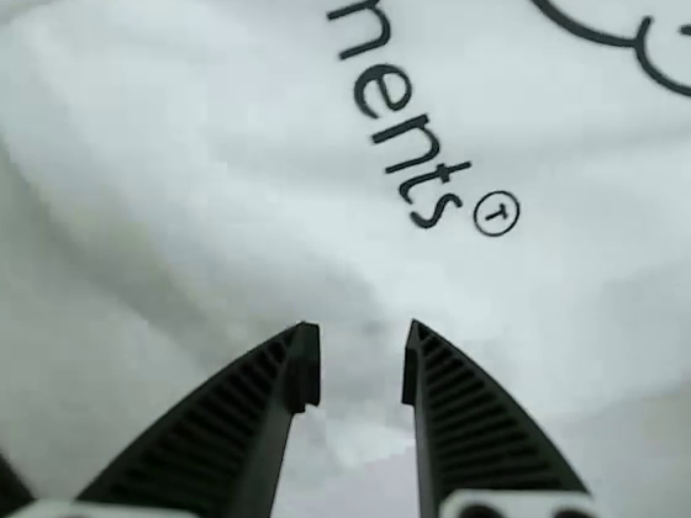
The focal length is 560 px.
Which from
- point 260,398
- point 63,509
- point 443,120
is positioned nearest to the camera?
point 63,509

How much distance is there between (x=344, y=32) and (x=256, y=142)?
1.34 inches

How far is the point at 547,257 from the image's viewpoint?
0.164 meters

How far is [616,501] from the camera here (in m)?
0.211

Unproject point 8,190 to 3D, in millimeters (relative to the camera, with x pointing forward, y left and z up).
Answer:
(139, 84, 17)

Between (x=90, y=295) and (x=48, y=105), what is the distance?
5.2 cm

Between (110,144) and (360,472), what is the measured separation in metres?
0.135

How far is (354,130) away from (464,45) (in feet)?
0.109

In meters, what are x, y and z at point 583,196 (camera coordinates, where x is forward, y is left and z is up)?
(0.157, -0.067, 0.018)

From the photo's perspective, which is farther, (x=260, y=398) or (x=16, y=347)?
(x=16, y=347)

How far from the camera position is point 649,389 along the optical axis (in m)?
0.187

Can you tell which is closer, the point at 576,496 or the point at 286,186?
the point at 576,496

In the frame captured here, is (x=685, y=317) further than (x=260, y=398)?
Yes

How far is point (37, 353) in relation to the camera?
16.4 centimetres

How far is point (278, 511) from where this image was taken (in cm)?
20.3

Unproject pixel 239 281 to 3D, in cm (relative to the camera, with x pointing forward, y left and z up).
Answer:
(15.6, 3.0, -0.6)

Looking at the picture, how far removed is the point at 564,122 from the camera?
0.483 feet

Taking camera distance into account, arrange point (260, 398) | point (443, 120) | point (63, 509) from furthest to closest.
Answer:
point (443, 120) → point (260, 398) → point (63, 509)

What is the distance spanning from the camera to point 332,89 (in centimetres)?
13.7

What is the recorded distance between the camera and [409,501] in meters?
0.205

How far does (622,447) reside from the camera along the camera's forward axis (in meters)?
0.197

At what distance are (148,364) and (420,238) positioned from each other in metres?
0.089

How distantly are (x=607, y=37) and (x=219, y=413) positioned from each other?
0.415 feet
